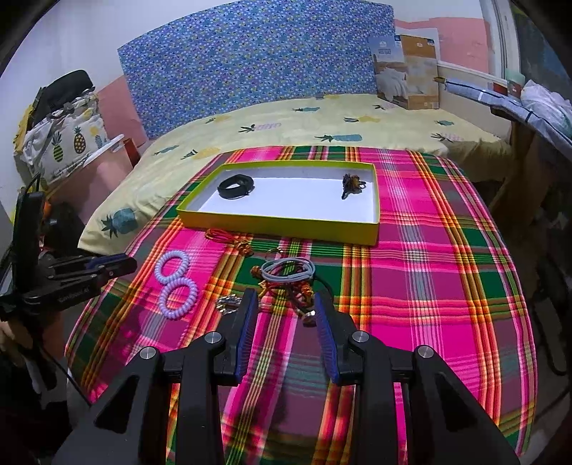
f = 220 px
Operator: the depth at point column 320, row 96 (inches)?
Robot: approximately 50.7 inches
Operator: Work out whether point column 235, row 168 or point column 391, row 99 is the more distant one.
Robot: point column 391, row 99
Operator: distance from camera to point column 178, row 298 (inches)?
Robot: approximately 8.9 inches
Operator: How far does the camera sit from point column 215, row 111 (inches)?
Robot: approximately 49.7 inches
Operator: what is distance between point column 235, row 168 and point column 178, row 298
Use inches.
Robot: approximately 10.5 inches
